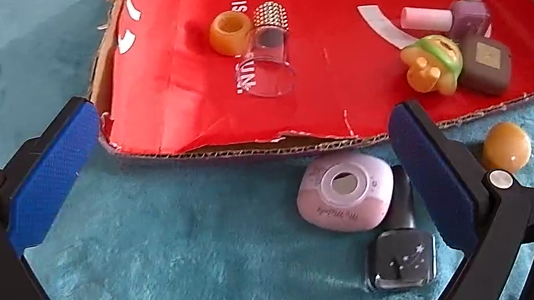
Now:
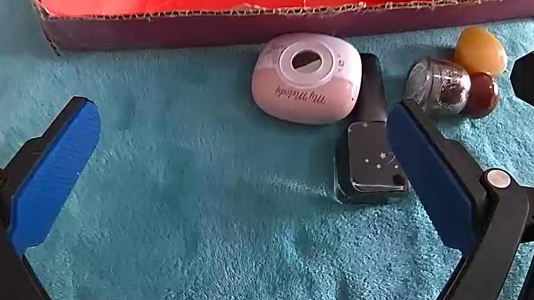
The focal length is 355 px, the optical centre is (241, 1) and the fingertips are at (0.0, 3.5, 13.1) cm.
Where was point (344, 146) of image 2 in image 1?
[374, 251]
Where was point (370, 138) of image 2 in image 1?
[396, 244]
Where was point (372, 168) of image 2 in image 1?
[396, 269]
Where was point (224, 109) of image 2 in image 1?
[273, 220]
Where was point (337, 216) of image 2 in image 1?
out of view
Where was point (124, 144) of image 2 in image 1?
[188, 251]
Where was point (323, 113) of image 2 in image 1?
[357, 226]
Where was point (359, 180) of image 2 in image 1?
[385, 278]
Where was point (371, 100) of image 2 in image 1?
[400, 208]
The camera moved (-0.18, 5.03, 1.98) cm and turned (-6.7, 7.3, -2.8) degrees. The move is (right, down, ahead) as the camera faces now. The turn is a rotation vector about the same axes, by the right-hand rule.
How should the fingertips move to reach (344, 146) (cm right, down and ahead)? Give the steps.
Match in image 1: (374, 251)
Lens distortion: too large to triangulate
Depth by eye ≈ 14.0 cm
Right of the camera ≈ 4.5 cm
Down from the camera ≈ 6.2 cm
Offset = (right, down, depth) - fingertips = (4.5, 6.2, 14.0) - (0.0, 3.5, 13.1) = (4.5, 2.7, 0.9) cm
Between the fingers? no
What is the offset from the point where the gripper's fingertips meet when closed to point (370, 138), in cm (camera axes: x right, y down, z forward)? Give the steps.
Match in image 1: (396, 244)
Lens distortion: too large to triangulate
Depth by eye ≈ 13.9 cm
Right of the camera ≈ 5.6 cm
Down from the camera ≈ 6.0 cm
Offset = (right, down, depth) - fingertips = (5.6, 6.0, 13.9) - (0.0, 3.5, 13.1) = (5.6, 2.5, 0.8) cm
Between the fingers? no
